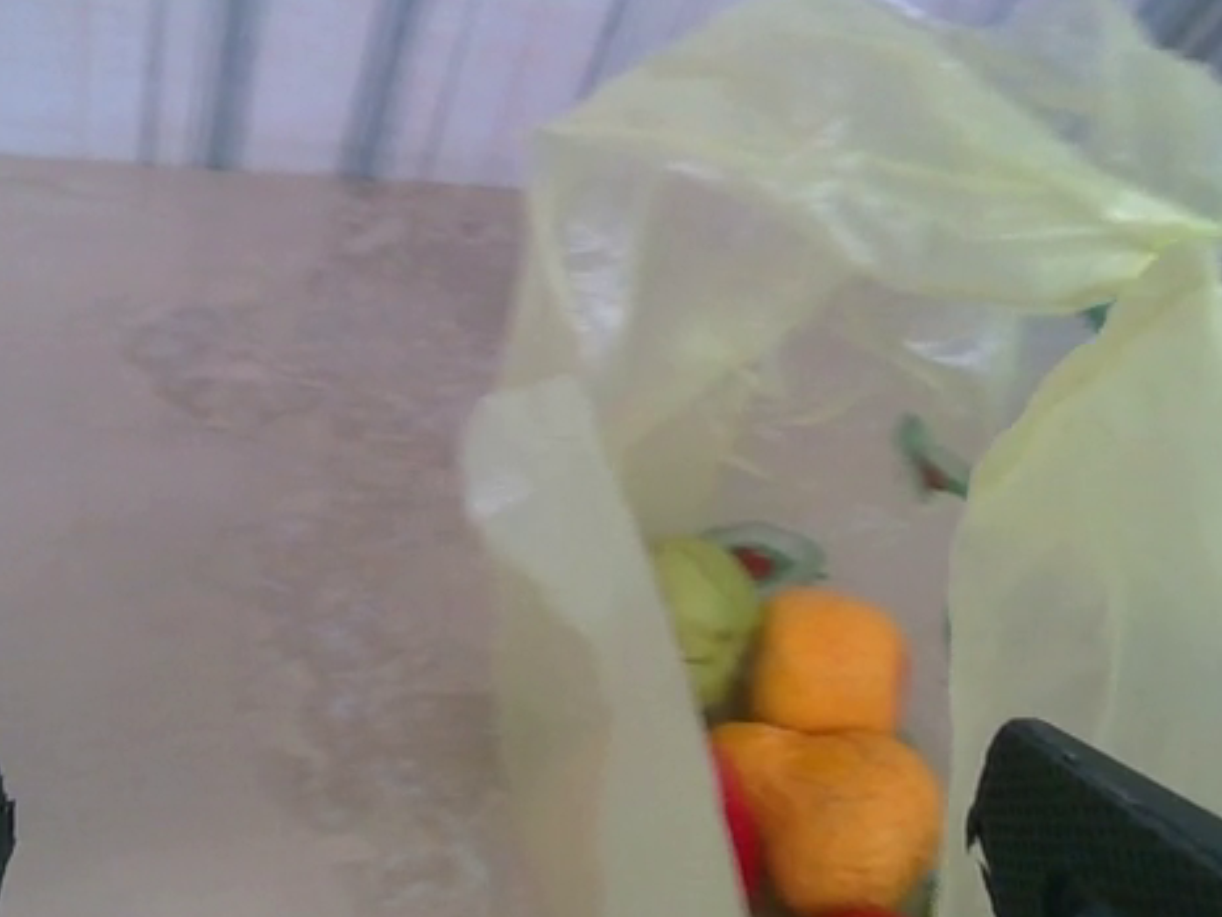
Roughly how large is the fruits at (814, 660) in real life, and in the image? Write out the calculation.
True size ≈ 5.5 cm
Edge pixels: (758, 647), (901, 681)
Size in pixels = √((901 - 758)² + (681 - 647)²) = 147 px
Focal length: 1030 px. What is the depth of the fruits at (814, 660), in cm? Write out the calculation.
Distance from the camera = focal length × true size / size in pixels = 1030 × 5.5 / 147 = 38.5 cm
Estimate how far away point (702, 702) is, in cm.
39.4
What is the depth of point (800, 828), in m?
0.347
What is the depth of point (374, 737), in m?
0.368
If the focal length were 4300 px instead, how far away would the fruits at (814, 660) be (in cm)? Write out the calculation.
Distance from the camera = focal length × true size / size in pixels = 4300 × 5.5 / 147 = 160.9 cm
